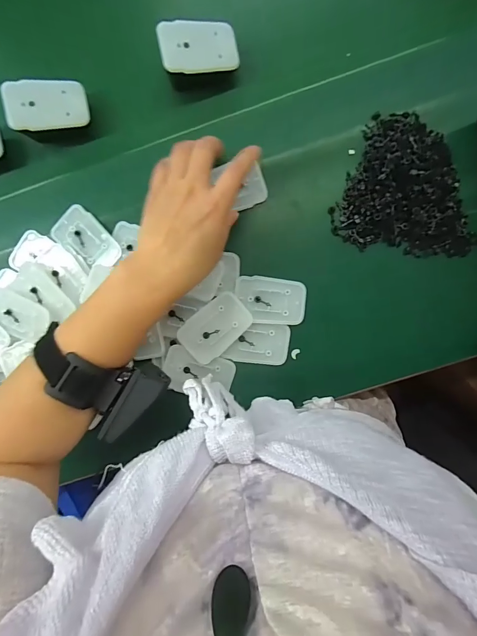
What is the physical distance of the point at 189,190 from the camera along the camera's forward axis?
279 mm

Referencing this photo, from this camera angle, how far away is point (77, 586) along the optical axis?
0.526 feet

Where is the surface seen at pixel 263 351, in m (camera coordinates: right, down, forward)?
(0.025, 0.033, 0.356)

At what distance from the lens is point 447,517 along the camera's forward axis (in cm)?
18.0

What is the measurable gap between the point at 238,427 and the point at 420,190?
27.5cm

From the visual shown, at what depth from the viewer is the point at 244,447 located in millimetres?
205

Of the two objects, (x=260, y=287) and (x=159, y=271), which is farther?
(x=260, y=287)

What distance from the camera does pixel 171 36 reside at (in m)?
0.303

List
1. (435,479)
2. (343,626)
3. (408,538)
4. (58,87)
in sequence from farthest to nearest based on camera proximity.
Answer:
1. (58,87)
2. (435,479)
3. (408,538)
4. (343,626)

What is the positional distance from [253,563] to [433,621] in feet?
0.251

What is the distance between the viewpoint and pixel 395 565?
0.167 meters

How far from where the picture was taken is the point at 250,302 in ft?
1.147

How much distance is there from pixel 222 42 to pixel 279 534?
0.383 metres

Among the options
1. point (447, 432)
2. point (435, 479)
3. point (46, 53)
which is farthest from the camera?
point (447, 432)

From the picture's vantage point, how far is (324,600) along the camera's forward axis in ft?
0.507

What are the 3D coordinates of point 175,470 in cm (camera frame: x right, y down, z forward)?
(-3.5, 8.4, 19.5)

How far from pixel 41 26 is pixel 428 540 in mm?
776

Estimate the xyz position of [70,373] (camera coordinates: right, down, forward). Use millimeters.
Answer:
(-122, 41, 257)

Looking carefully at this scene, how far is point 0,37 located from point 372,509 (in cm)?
74.7

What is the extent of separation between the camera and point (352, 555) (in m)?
0.168

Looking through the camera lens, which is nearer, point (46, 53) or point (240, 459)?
point (240, 459)

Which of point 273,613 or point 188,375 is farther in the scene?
point 188,375

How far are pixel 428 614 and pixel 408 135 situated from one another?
13.82 inches
